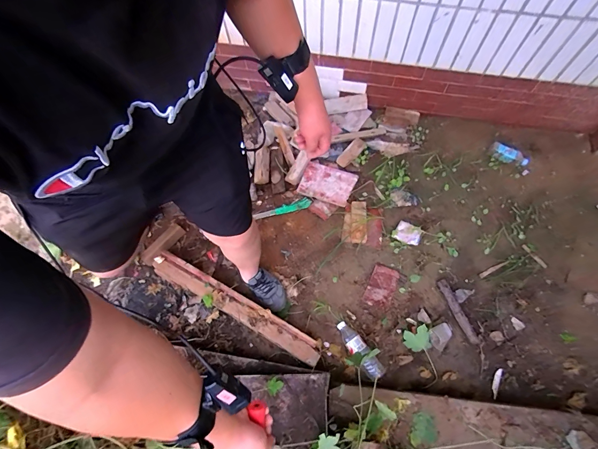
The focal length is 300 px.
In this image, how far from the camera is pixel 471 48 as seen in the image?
117.5 cm

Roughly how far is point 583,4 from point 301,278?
1.333m

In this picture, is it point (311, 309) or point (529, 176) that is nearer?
point (311, 309)

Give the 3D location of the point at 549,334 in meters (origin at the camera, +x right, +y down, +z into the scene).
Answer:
(0.906, 0.399, 1.026)

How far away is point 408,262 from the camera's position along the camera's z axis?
1195mm

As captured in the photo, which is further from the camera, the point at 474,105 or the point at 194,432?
the point at 474,105

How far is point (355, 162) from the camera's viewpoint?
1.387m

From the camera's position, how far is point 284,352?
107.8 cm

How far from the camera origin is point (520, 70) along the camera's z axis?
1215 millimetres

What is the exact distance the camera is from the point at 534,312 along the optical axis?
108.2cm

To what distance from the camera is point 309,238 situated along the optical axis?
4.145 ft

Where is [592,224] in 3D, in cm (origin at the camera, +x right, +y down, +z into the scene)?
(125.5, 0.4, 122.6)

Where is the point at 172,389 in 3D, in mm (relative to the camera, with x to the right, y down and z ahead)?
(-141, 185, 330)

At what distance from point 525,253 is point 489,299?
0.284m

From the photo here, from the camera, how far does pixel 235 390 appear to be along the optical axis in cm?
38.0

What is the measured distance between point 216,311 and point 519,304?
3.812 ft

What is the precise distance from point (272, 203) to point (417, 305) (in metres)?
0.740

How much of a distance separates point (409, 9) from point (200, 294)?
51.38 inches

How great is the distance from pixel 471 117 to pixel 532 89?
0.243 metres

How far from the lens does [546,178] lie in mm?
1333

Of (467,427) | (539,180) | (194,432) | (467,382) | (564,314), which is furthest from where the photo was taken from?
(539,180)

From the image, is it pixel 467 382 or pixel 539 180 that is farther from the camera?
pixel 539 180

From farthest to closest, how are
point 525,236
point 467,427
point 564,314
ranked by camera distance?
1. point 525,236
2. point 564,314
3. point 467,427
